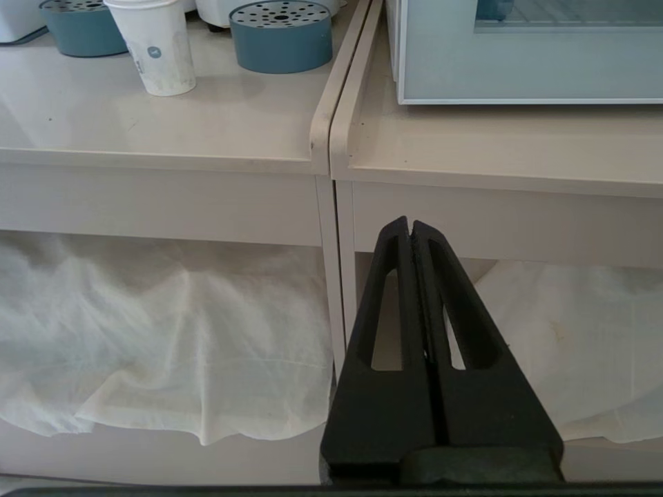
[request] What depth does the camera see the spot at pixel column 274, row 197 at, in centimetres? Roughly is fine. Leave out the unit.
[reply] 42
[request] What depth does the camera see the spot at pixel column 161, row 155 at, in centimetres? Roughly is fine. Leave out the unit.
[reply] 40
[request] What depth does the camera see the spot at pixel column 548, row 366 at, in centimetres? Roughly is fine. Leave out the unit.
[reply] 65
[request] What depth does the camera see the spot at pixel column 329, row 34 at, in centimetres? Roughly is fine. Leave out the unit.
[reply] 53
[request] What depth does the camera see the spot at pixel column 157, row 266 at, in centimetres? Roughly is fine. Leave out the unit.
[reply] 71
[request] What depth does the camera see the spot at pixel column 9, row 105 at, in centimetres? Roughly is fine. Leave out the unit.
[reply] 49
